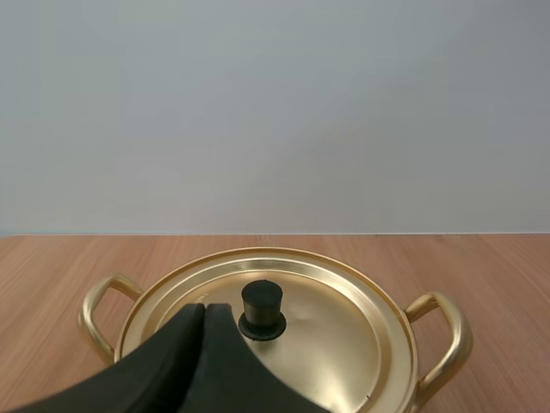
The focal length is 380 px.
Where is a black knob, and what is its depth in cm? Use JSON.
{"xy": [261, 321], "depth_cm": 20.2}
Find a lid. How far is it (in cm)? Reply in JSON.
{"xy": [344, 352], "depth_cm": 19.6}
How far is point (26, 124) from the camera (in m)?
0.379
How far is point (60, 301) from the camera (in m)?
0.343
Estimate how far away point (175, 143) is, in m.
0.389
